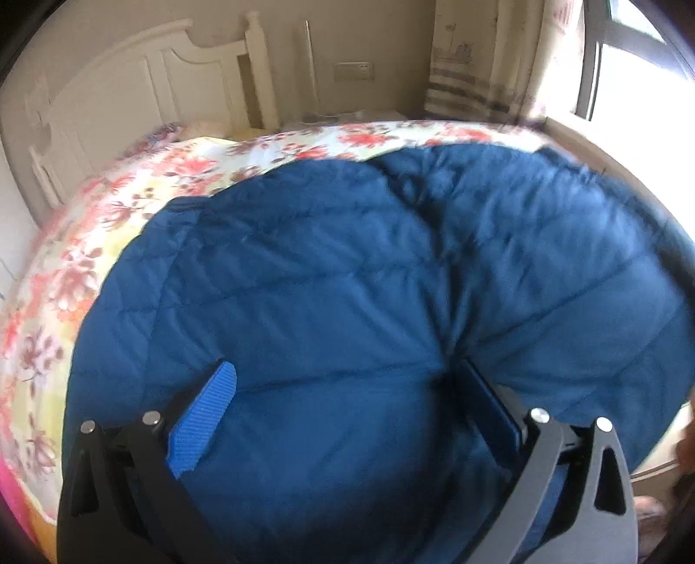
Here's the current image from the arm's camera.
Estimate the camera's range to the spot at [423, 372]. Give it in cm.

11.0 cm

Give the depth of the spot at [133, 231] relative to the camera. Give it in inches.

10.1 in

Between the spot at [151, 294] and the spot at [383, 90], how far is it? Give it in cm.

127.5 cm

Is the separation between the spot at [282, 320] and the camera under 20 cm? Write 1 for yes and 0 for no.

1

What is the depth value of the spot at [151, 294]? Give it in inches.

5.6 in

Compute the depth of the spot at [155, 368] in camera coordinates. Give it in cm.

11.2 cm

